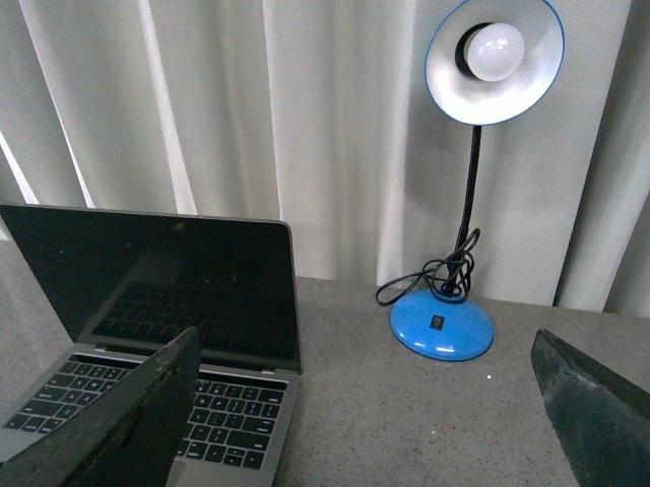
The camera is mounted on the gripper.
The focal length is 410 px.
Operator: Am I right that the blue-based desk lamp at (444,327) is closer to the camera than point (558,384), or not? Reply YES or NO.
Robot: NO.
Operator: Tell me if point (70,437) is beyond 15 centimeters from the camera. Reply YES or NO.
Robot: NO.
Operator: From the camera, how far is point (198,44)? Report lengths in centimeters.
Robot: It's roughly 52.6 centimeters from the lens.
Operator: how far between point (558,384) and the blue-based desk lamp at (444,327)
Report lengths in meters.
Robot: I get 0.453 meters.
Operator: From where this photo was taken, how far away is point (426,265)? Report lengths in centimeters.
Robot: 59.6 centimeters or so.
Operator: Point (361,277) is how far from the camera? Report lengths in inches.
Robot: I'd say 26.8 inches.
